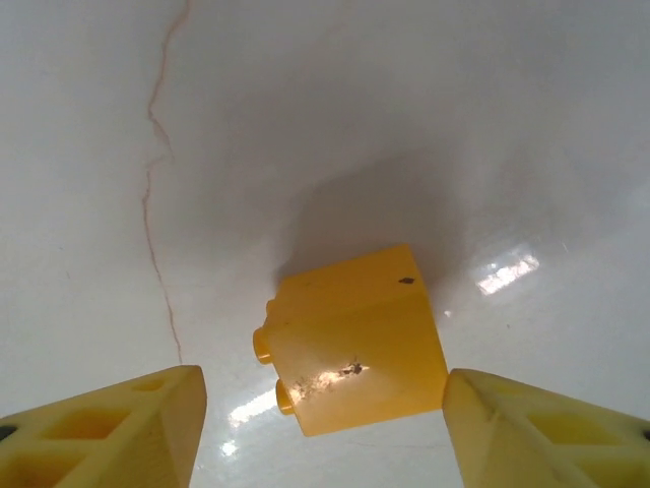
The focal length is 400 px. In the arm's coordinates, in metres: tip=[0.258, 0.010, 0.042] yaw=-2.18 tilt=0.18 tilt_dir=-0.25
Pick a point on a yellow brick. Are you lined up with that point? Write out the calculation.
Yellow brick: at (355, 351)
Going straight down, the gripper lands at: (328, 386)
Offset right in the image ≈ 0.005 m
Offset up in the image ≈ 0.010 m
Image right, in the arm's axes = (cos(yaw), sin(yaw)) = (cos(-2.18), sin(-2.18)) = (-0.572, -0.820)
Image up, in the arm's axes = (-sin(yaw), cos(yaw)) = (0.820, -0.572)
Move = offset right · image right + offset up · image up = 0.005 · (-0.572, -0.820) + 0.010 · (0.820, -0.572) = (0.005, -0.010) m
New position = tip + move = (0.258, 0.010) + (0.005, -0.010) = (0.263, 0.000) m
Distance to move = √(0.005² + (-0.010)²) = 0.011 m
Lined up (within 0.02 m)? 0.011 < 0.02, so yes
